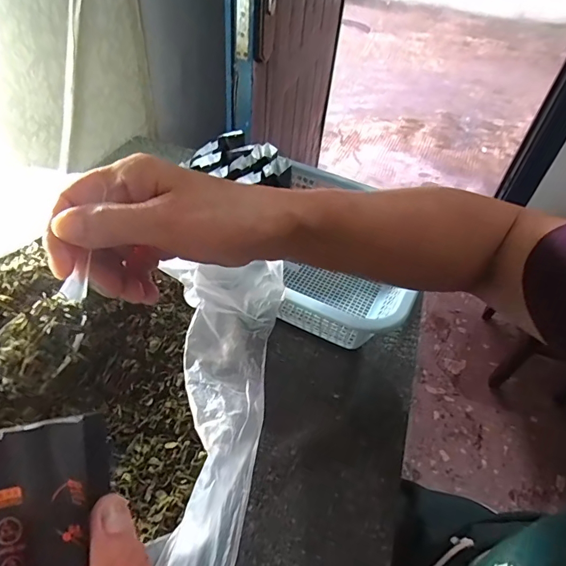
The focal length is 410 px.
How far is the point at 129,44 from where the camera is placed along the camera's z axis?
75.4 cm

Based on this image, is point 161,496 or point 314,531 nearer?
point 161,496

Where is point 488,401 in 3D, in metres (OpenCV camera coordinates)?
(0.653, 0.375, 1.335)

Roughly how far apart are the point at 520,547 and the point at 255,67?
2.715 feet

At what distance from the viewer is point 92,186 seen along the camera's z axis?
0.217 metres

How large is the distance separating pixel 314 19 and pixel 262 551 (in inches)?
47.23

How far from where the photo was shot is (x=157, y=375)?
1.075 ft

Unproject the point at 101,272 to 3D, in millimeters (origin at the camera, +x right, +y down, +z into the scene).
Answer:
(-103, -6, 229)

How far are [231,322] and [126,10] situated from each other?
0.686 m

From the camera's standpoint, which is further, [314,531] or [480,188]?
[480,188]

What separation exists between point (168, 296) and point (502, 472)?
47.64 inches

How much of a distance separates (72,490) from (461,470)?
1243 mm

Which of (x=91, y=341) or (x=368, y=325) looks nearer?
(x=91, y=341)

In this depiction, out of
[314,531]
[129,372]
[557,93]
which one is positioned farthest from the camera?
[557,93]

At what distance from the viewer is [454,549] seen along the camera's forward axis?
412mm

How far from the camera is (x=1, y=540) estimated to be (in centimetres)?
17.0

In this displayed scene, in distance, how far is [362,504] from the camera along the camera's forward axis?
1.247 ft

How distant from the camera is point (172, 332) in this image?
1.114ft

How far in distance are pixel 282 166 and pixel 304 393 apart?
29.2 cm

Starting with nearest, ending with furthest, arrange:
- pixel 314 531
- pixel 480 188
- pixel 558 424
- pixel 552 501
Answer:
pixel 314 531 → pixel 552 501 → pixel 558 424 → pixel 480 188

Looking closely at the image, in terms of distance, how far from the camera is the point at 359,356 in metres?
0.495

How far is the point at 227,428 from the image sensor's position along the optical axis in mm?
275

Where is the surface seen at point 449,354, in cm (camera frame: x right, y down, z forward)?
(57.6, 24.6, 144.9)
